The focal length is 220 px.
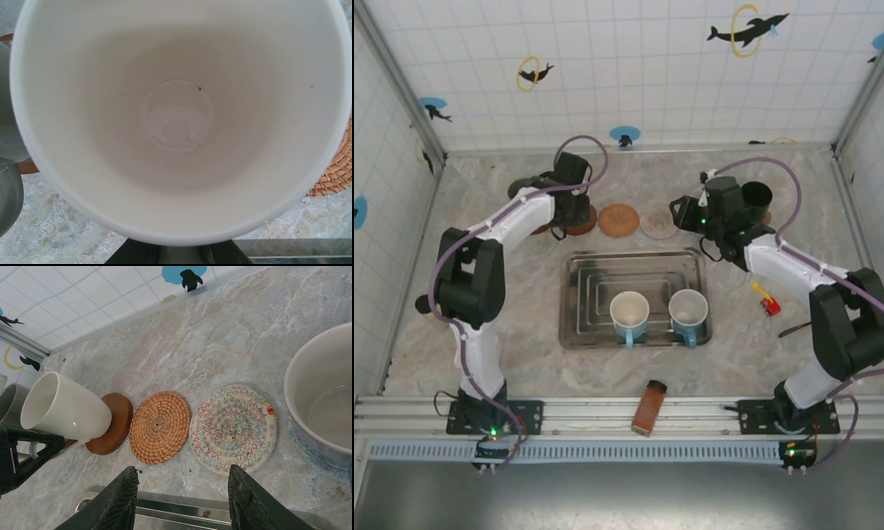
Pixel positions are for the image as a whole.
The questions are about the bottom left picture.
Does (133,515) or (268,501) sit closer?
(268,501)

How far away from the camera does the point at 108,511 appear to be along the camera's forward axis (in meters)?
0.06

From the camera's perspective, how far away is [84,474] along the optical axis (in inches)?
14.25

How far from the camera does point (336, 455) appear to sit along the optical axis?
0.14 meters

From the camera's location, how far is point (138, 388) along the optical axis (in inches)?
14.72

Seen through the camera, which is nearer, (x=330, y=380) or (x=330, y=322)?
(x=330, y=380)

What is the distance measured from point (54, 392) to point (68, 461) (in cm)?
15.4

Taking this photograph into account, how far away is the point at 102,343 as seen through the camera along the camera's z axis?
1.672ft

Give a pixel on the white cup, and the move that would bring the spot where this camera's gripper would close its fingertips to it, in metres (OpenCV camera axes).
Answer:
(66,410), offset (-0.144, -0.019, 0.178)

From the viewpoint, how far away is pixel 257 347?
27.9cm

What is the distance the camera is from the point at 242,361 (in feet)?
0.93

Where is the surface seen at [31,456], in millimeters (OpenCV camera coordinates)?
(-179, 71, 260)

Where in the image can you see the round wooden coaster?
(114,423)

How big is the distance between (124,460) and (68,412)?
4.32 inches

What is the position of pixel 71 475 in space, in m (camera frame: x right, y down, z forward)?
(-0.190, 0.137, 0.380)

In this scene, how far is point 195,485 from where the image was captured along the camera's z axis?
9.84 inches

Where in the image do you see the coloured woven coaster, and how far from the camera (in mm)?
(234, 428), 246 mm

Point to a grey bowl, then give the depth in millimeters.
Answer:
(324,395), 200 millimeters

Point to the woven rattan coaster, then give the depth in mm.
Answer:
(159,426), 307 mm

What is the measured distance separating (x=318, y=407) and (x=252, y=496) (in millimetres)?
176

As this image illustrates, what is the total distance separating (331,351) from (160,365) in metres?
0.26

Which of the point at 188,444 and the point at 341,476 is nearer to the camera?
the point at 341,476
